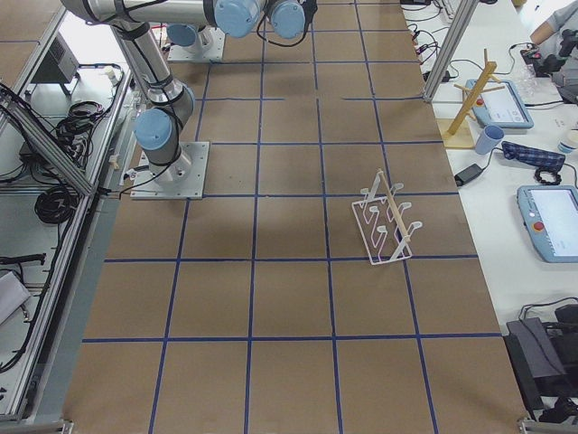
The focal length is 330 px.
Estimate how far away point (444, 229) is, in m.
1.111
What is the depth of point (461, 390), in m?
0.876
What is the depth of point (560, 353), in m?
0.901
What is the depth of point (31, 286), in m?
1.686
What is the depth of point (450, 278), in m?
1.027
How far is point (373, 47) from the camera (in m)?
1.590
